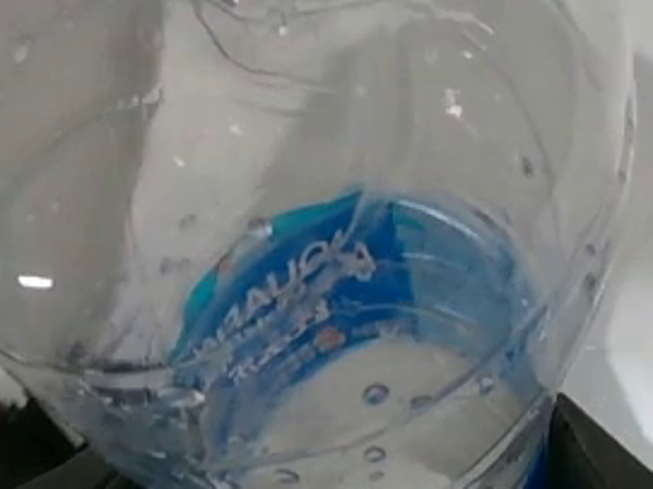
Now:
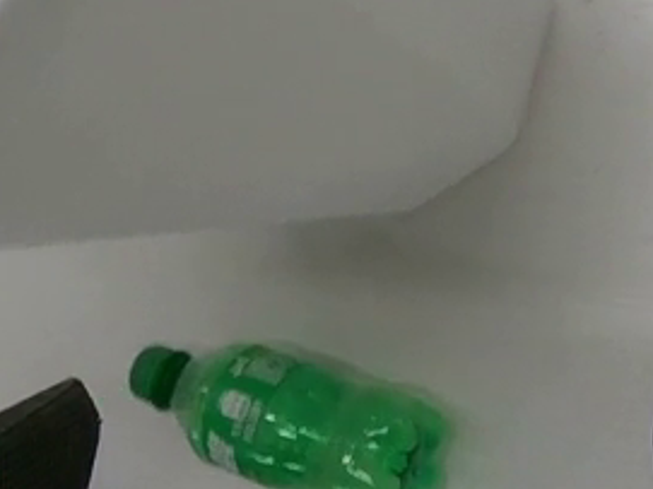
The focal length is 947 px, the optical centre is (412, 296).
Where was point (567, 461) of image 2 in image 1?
out of view
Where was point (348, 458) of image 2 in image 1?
out of view
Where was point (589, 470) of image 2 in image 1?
out of view
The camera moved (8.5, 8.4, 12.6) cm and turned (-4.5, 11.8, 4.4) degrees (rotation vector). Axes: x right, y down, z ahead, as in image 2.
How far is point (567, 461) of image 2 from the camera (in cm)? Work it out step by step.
Match in image 1: out of view, so can't triangulate
Depth ≈ 40.9 cm
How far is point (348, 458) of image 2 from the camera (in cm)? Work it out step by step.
Match in image 1: out of view, so can't triangulate
Depth ≈ 39.9 cm
